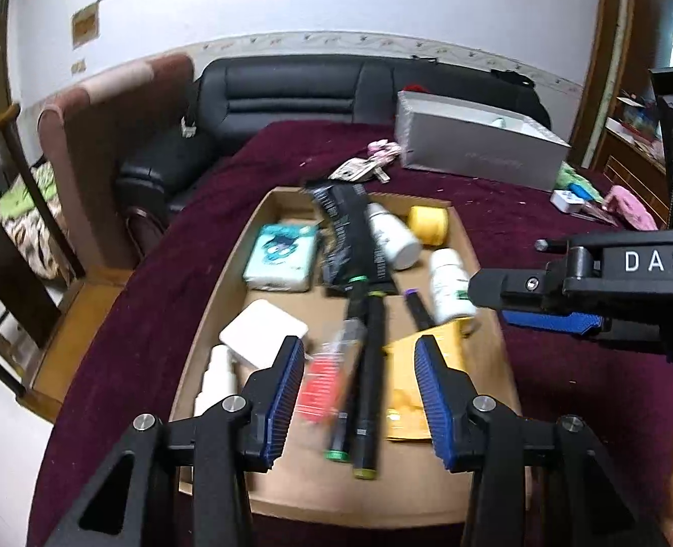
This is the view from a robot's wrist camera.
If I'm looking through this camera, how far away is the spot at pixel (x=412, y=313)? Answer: 24.3 cm.
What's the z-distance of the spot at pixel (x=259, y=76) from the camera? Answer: 120.9 cm.
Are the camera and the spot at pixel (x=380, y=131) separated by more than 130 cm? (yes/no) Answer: No.
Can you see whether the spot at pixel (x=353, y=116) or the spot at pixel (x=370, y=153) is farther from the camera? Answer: The spot at pixel (x=353, y=116).
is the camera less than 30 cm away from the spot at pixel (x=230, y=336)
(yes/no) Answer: Yes.
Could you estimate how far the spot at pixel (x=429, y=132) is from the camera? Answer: 41.1 cm.
